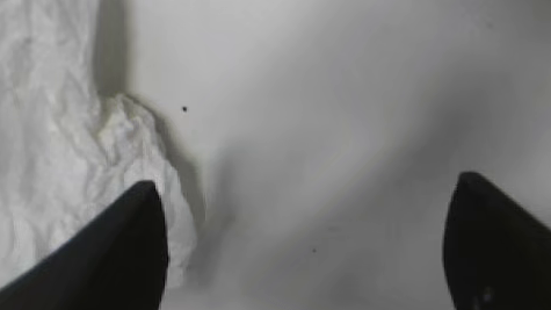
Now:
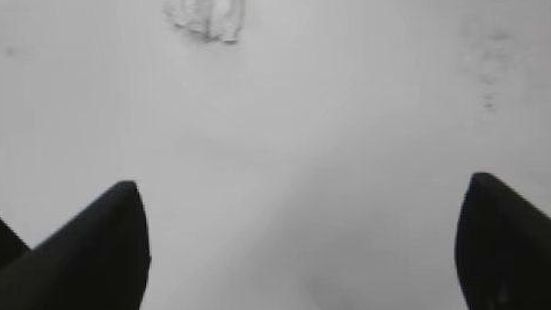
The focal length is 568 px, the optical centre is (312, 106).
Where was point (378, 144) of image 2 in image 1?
out of view
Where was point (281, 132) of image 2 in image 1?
out of view
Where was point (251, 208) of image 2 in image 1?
out of view
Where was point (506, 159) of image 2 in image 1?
out of view
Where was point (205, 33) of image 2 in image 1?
hidden
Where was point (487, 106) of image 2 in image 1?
out of view
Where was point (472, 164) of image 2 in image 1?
out of view
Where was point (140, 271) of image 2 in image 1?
on the gripper
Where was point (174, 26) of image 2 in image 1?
hidden
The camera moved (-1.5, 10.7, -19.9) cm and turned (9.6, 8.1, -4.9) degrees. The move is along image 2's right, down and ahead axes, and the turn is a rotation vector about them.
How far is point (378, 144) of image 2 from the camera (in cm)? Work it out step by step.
Match in image 1: out of view, so can't triangulate
Estimated depth ≈ 35.2 cm
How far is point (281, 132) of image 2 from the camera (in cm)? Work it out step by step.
Match in image 1: out of view, so can't triangulate
Estimated depth ≈ 35.1 cm
